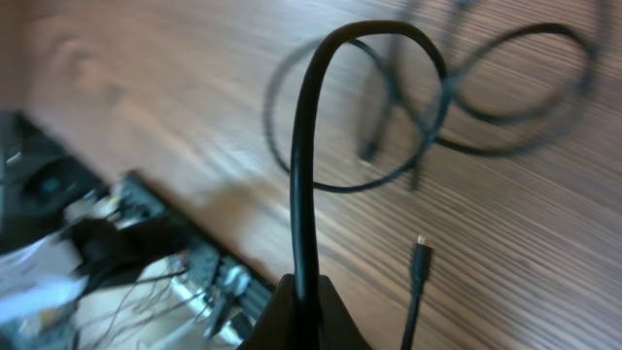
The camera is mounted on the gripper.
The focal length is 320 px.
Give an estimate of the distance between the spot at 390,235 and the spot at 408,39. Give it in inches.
8

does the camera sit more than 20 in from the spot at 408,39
No

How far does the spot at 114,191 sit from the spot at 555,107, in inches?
24

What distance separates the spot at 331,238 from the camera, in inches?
14

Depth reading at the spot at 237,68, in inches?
15

